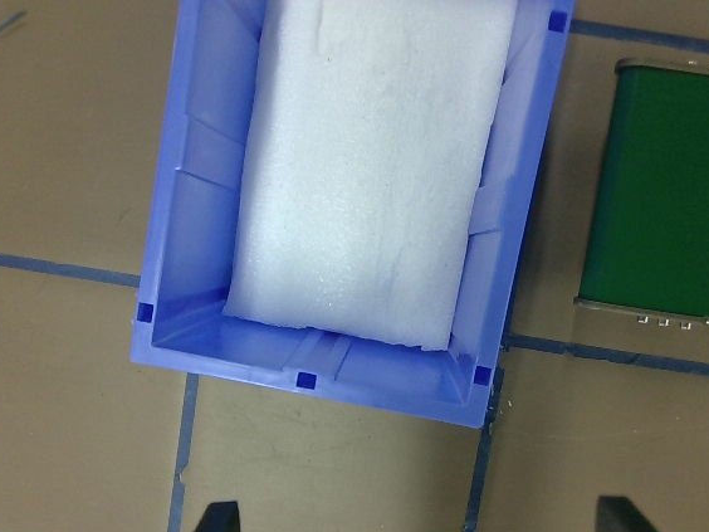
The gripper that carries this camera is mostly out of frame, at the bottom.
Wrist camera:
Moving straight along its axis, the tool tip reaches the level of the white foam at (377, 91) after 0.27 meters.
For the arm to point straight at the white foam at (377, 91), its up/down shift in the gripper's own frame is 0.18 meters up.
